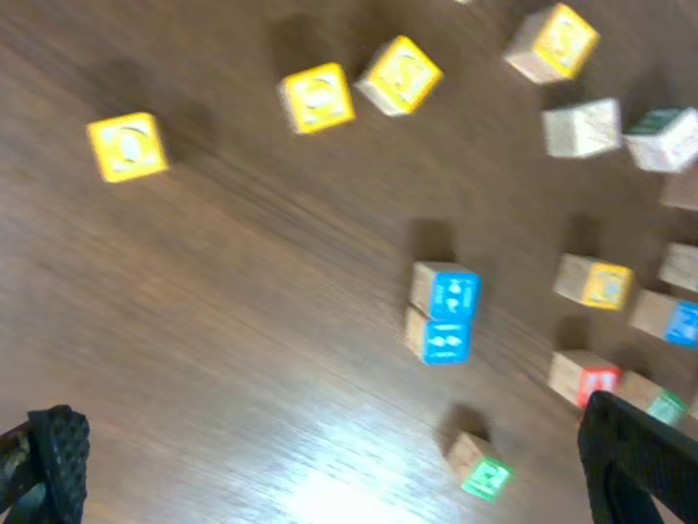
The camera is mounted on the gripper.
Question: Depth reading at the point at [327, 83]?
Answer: 0.25 m

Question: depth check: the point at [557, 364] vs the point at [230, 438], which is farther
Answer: the point at [557, 364]

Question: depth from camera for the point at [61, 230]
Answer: 0.26 m

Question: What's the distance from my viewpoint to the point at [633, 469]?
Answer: 0.08 m

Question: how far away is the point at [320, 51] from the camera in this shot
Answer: 0.28 m

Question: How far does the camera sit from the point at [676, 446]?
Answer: 0.07 m

